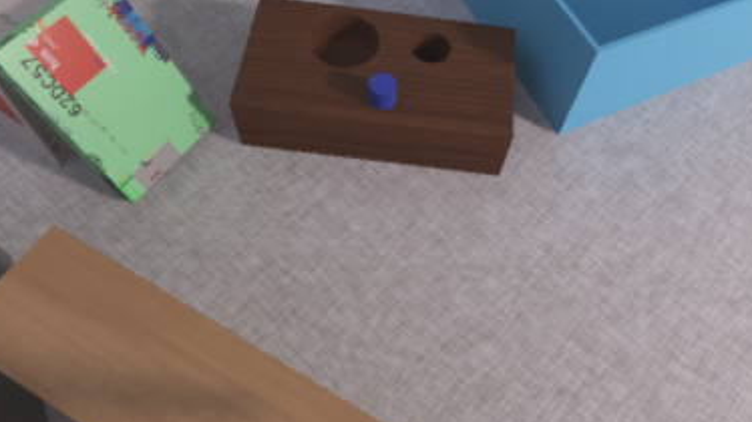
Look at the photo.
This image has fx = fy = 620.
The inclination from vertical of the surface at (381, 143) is 0 degrees.
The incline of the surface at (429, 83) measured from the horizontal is 0 degrees.
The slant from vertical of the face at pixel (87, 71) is 27 degrees.
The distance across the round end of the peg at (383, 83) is 15 millimeters.
